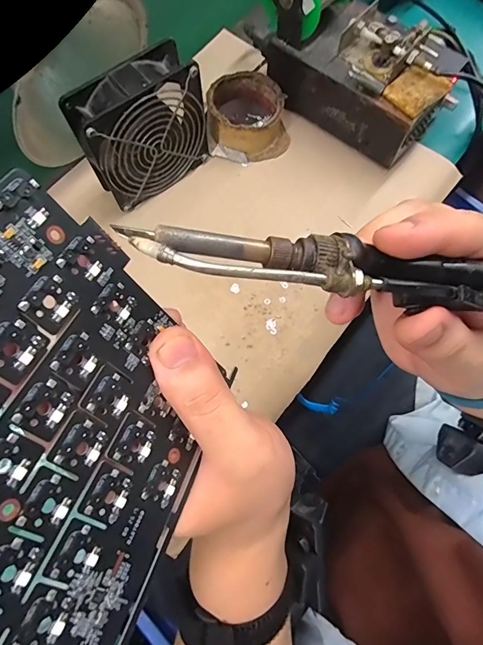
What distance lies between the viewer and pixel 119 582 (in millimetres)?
136

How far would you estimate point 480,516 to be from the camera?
26.8 cm

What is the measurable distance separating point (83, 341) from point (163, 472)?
0.062 meters

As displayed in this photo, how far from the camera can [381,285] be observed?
14.2 centimetres

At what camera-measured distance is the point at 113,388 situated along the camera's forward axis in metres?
0.142

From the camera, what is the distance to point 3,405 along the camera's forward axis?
0.375ft

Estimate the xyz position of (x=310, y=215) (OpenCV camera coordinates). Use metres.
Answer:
(0.075, -0.117, 0.423)

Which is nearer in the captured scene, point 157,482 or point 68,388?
point 68,388

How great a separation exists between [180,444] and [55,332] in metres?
0.070

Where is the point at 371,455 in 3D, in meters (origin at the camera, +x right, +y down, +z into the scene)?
(0.143, 0.147, 0.425)

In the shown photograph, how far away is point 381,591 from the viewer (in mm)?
283

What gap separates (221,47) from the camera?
1.646 ft

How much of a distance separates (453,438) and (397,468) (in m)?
0.099

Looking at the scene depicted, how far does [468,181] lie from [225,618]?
116.1 centimetres

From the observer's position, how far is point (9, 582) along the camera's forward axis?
0.363ft

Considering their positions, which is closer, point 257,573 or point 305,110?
point 257,573

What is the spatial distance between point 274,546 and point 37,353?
163 millimetres

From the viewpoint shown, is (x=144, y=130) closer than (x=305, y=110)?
Yes

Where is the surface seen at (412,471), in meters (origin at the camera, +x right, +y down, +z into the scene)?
(0.160, 0.139, 0.361)

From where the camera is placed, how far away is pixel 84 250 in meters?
0.135

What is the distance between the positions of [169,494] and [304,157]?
396 millimetres

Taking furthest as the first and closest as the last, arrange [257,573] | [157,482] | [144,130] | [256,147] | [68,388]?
[256,147] → [144,130] → [257,573] → [157,482] → [68,388]

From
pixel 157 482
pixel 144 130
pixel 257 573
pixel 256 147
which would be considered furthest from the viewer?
pixel 256 147
